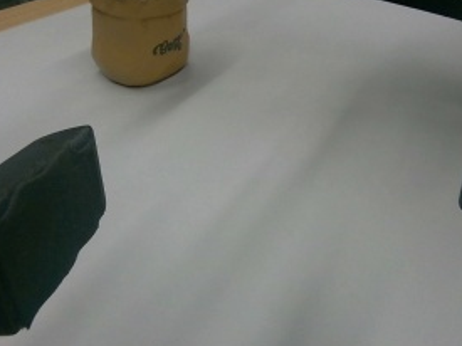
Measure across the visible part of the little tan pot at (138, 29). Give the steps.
Physical size ~ 7.2 cm
Edge pixels: (93, 20), (186, 17)
Apparent size = sqrt((186 - 93)**2 + (20 - 17)**2) = 93 px
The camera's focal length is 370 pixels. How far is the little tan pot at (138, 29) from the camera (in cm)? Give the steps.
Depth = focal length * physical size / apparent size = 370 * 7.2 / 93 = 28.6 cm
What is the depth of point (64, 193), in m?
0.07
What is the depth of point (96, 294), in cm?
17.8
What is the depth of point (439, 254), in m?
0.21
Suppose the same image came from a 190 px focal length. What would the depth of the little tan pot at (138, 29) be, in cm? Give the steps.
Depth = focal length * physical size / apparent size = 190 * 7.2 / 93 = 14.7 cm
